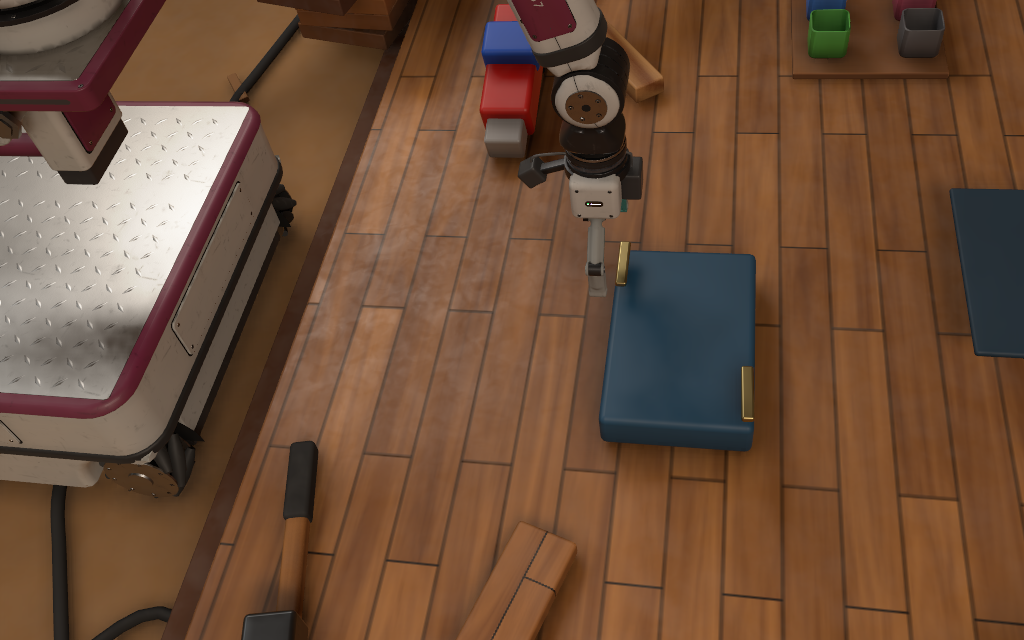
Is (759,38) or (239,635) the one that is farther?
(759,38)

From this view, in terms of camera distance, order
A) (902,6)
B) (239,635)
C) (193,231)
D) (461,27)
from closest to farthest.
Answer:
(239,635)
(193,231)
(902,6)
(461,27)

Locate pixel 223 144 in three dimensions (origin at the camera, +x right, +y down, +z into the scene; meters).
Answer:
(-0.397, -0.242, 1.339)

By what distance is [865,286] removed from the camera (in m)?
1.210

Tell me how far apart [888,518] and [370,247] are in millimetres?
751

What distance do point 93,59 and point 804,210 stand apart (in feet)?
2.889

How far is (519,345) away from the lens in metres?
1.222

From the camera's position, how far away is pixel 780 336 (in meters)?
1.180

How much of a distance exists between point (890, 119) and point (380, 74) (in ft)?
2.773

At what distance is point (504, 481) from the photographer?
3.626 feet

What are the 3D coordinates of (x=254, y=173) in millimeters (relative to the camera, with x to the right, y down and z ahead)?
(-363, -207, 1372)

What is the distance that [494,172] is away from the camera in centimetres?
142.3

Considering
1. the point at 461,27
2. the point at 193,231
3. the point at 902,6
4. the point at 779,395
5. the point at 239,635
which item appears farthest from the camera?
the point at 461,27

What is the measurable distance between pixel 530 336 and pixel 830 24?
2.309 feet

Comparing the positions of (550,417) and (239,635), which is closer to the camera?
(239,635)

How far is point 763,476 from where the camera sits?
1.068 m

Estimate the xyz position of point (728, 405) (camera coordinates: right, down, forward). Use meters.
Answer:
(0.239, 0.094, 1.071)

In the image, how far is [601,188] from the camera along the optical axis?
3.274 ft

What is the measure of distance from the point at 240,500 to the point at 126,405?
16.9 centimetres

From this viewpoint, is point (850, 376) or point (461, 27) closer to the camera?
point (850, 376)

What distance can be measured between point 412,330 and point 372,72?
2.370 feet

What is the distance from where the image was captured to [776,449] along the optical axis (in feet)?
3.564

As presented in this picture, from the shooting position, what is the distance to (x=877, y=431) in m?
1.084
